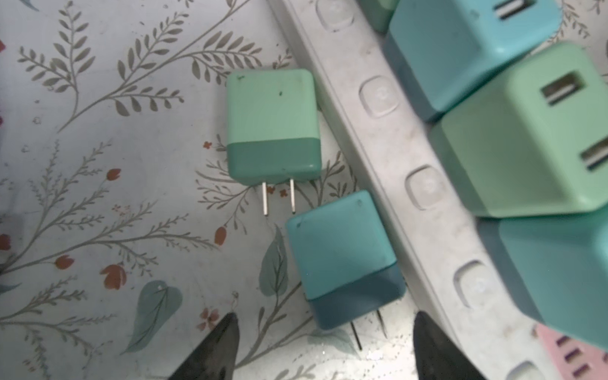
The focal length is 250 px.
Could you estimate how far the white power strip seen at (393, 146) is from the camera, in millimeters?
Close to 105 mm.

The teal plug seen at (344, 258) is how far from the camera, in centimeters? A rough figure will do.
I'd estimate 10 cm.

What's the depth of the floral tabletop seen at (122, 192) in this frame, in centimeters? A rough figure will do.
That's 14 cm.

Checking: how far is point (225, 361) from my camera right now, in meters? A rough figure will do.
It's roughly 0.09 m from the lens.

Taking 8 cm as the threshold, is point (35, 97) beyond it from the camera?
yes

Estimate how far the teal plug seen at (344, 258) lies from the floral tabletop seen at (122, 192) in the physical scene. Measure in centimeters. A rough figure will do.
approx 12 cm

